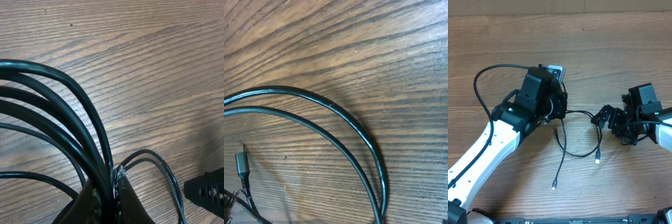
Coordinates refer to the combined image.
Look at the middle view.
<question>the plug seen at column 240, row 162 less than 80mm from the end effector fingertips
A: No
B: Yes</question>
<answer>A</answer>
